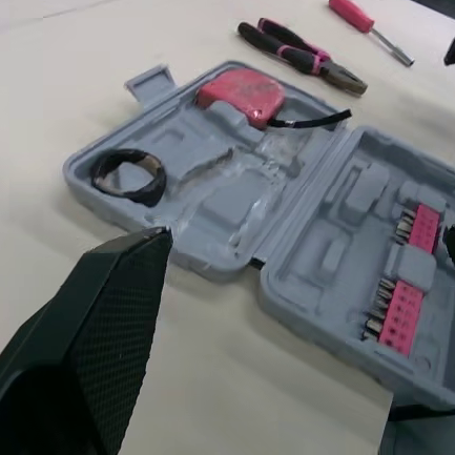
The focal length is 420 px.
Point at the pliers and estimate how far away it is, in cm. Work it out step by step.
Position in the image: (270, 37)
Edge pixels: (242, 22), (366, 89)
Span in pixels = √((366 - 242)² + (89 - 22)²) = 141 px
Real span ≈ 15.7 cm
Depth = focal length · real span / span in pixels = 420 · 15.7 / 141 = 46.8 cm
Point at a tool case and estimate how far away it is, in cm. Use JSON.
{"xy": [307, 205], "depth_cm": 27.0}
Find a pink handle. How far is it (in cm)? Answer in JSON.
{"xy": [339, 3], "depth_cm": 60.0}
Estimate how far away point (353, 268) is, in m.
0.25
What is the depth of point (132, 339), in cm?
7.9
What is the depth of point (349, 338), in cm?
20.0
